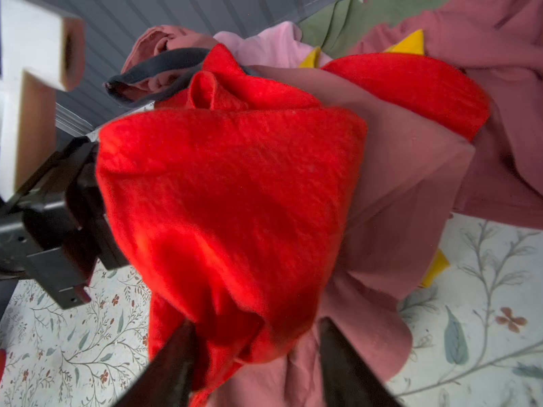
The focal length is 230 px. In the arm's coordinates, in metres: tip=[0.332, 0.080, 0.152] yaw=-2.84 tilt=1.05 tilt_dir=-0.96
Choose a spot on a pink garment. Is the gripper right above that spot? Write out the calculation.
Pink garment: at (528, 184)
Where the gripper would land: (255, 328)
Offset right in the image ~ 0.159 m
Offset up in the image ~ 0.084 m
Image right, in the arm's axes = (cos(yaw), sin(yaw)) = (cos(-2.84), sin(-2.84)) = (-0.955, -0.297)
Image up, in the arm's axes = (-sin(yaw), cos(yaw)) = (0.297, -0.955)
Move = offset right * image right + offset up * image up = 0.159 * (-0.955, -0.297) + 0.084 * (0.297, -0.955) = (-0.127, -0.127) m
Target = tip + move = (0.332, 0.080) + (-0.127, -0.127) = (0.205, -0.047) m
Distance to move = sqrt((-0.127)**2 + (-0.127)**2) = 0.180 m
Lined up (within 0.02 m)? 0.180 >= 0.02, so no
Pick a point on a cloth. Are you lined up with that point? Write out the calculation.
Cloth: at (227, 174)
Where the gripper would land: (255, 328)
Offset right in the image ~ 0.005 m (as if seen from straight overhead; perspective puts the point's pixel left of the landing spot)
Offset up in the image ~ 0.051 m
Image right, in the arm's axes = (cos(yaw), sin(yaw)) = (cos(-2.84), sin(-2.84)) = (-0.955, -0.297)
Image up, in the arm's axes = (-sin(yaw), cos(yaw)) = (0.297, -0.955)
Move = offset right * image right + offset up * image up = 0.005 * (-0.955, -0.297) + 0.051 * (0.297, -0.955) = (0.010, -0.050) m
Target = tip + move = (0.332, 0.080) + (0.010, -0.050) = (0.342, 0.030) m
Distance to move = sqrt(0.010**2 + (-0.050)**2) = 0.051 m
Lined up (within 0.02 m)? 0.051 >= 0.02, so no
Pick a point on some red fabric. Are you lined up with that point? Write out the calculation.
Red fabric: at (417, 82)
Where the gripper would land: (255, 328)
Offset right in the image ~ 0.104 m
Offset up in the image ~ 0.147 m
Image right, in the arm's axes = (cos(yaw), sin(yaw)) = (cos(-2.84), sin(-2.84)) = (-0.955, -0.297)
Image up, in the arm's axes = (-sin(yaw), cos(yaw)) = (0.297, -0.955)
Move = offset right * image right + offset up * image up = 0.104 * (-0.955, -0.297) + 0.147 * (0.297, -0.955) = (-0.056, -0.171) m
Target = tip + move = (0.332, 0.080) + (-0.056, -0.171) = (0.276, -0.091) m
Distance to move = sqrt((-0.056)**2 + (-0.171)**2) = 0.180 m
Lined up (within 0.02 m)? 0.180 >= 0.02, so no
